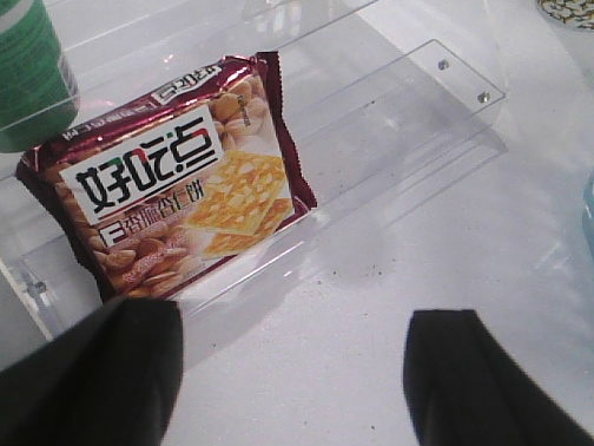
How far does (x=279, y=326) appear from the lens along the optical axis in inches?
14.42

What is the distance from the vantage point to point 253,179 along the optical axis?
34.5 centimetres

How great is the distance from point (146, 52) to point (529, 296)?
14.46 inches

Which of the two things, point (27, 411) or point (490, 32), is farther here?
point (490, 32)

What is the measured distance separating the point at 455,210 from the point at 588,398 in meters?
0.144

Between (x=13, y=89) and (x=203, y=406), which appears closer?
(x=13, y=89)

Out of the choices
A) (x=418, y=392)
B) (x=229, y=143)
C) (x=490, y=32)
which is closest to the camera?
(x=418, y=392)

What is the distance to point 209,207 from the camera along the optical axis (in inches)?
13.17

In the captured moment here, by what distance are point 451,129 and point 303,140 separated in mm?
118

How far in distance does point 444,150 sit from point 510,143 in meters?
0.052

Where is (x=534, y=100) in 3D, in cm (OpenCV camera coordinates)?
(19.4, -10.0, 47.1)

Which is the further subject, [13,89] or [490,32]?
[490,32]

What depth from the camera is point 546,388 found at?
0.346 m

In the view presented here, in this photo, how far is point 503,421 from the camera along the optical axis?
0.081 meters

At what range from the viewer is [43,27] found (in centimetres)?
28.0

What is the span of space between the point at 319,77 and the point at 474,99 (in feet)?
0.423

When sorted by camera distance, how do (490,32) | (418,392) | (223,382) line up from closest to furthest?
(418,392) → (223,382) → (490,32)

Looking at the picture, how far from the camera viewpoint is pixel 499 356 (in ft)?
0.317

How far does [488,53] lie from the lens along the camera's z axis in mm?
503

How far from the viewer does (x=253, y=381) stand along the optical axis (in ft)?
1.139

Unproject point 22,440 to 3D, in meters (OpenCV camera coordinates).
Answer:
(-0.033, 0.027, 0.072)

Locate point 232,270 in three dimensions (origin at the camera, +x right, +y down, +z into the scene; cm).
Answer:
(-4.3, 3.2, 38.7)

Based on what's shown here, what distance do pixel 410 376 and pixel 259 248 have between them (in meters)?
0.291
